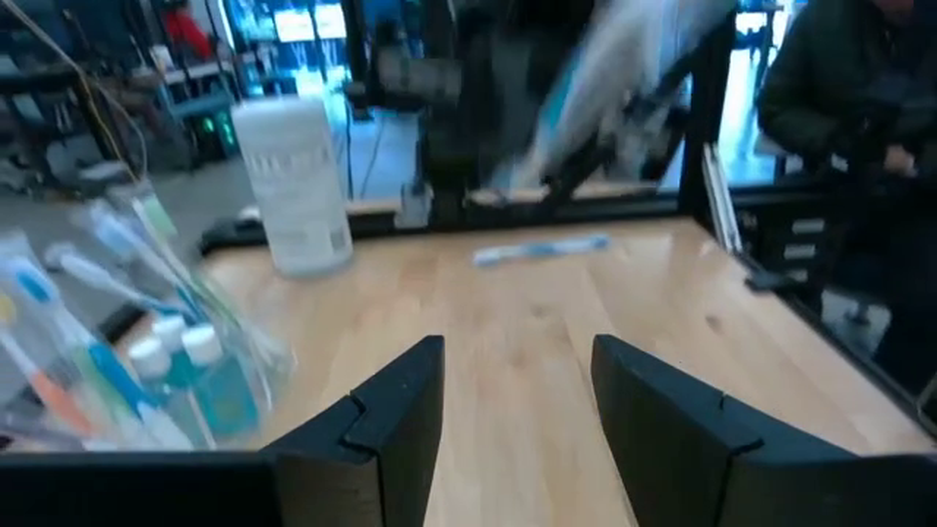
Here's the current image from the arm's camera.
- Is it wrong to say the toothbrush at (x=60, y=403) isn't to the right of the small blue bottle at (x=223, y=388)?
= no
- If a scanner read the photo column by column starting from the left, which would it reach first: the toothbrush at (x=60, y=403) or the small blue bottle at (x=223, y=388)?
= the toothbrush
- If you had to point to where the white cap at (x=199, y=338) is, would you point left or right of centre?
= left
